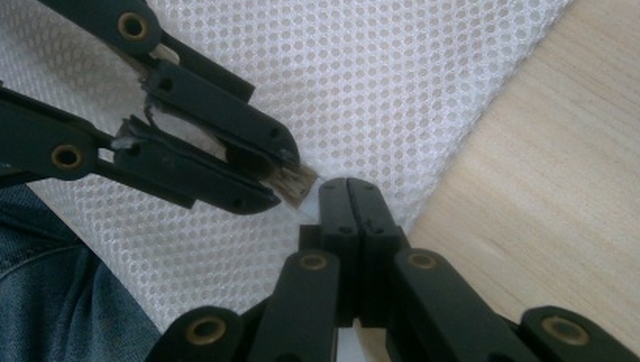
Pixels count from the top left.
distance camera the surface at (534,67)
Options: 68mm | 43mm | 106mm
106mm
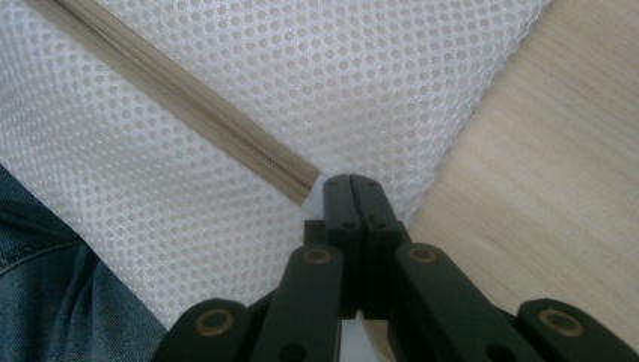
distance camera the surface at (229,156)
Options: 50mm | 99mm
99mm
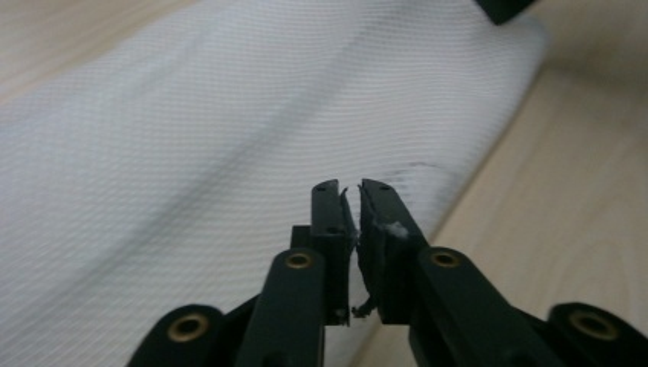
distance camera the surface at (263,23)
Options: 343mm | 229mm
229mm
